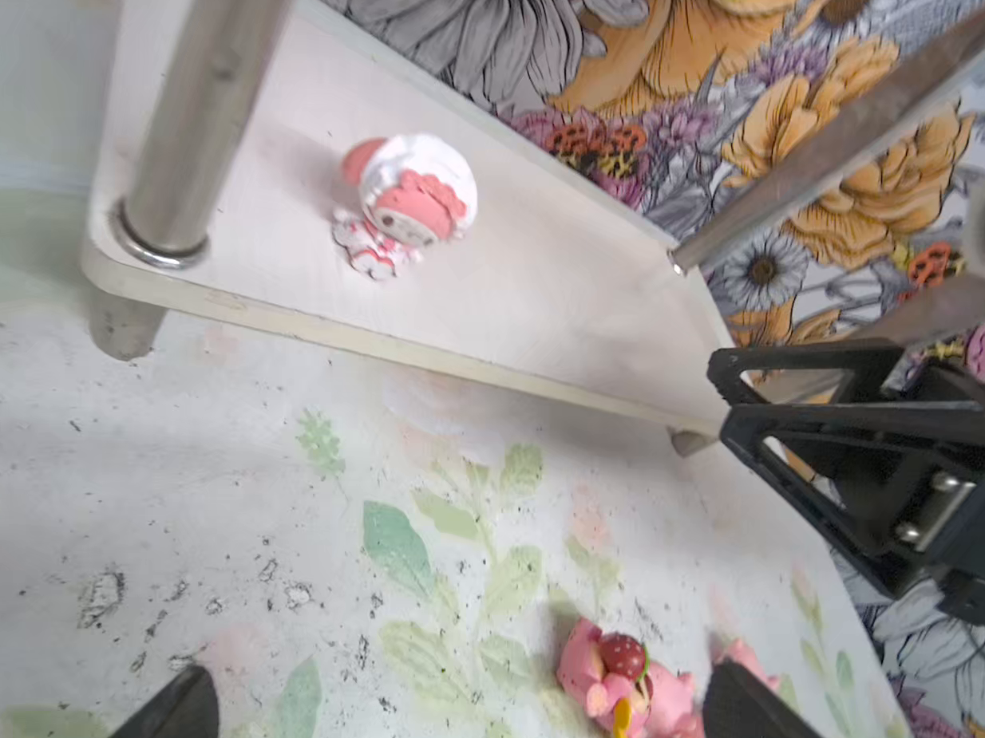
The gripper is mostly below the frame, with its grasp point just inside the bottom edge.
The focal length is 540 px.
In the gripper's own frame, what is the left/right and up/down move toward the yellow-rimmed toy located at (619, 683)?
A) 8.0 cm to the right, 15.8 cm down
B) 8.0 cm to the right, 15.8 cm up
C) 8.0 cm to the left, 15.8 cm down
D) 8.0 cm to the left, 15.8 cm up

A

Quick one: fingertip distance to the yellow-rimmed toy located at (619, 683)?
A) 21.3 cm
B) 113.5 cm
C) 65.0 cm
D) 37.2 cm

A

